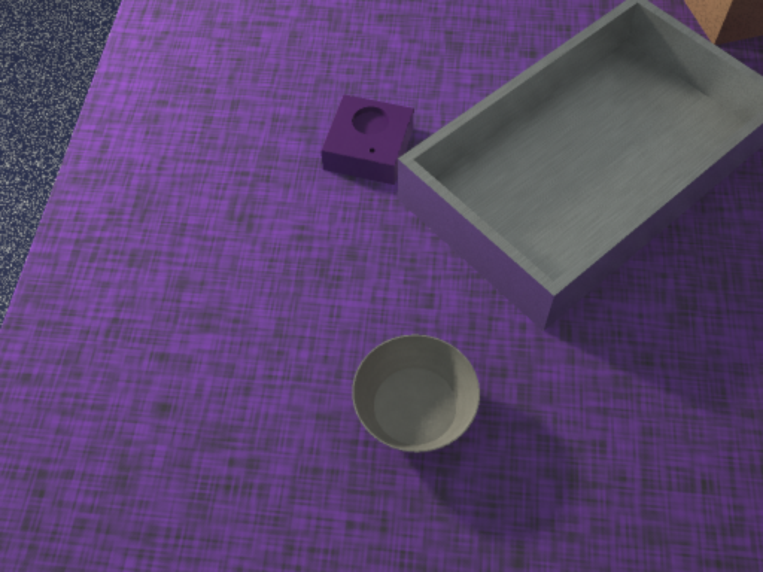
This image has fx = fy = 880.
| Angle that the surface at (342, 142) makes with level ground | 0 deg |
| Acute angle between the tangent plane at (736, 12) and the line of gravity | 0 deg |
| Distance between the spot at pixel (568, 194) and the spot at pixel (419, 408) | 215 millimetres |
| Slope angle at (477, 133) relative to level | 90 deg |
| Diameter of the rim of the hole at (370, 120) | 30 millimetres |
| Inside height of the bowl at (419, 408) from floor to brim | 24 millimetres |
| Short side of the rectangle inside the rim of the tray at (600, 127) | 141 millimetres |
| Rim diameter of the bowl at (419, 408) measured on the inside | 81 millimetres |
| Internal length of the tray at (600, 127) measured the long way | 252 millimetres |
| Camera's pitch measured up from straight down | 31 deg |
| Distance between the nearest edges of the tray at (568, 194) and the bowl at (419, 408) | 69 millimetres |
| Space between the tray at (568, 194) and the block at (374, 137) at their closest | 12 millimetres |
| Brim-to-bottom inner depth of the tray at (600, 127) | 42 millimetres |
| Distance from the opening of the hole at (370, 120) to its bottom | 6 millimetres |
